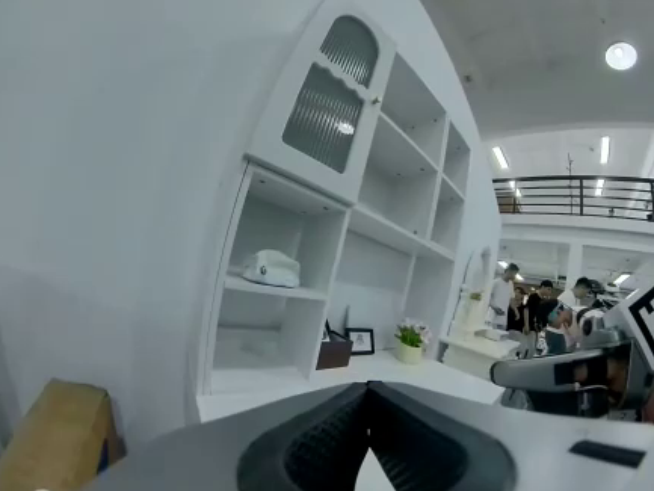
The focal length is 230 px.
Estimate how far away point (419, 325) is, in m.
0.977
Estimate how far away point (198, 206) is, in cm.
54.7
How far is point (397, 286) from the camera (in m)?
1.161
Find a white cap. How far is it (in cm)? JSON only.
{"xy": [272, 269], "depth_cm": 50.1}
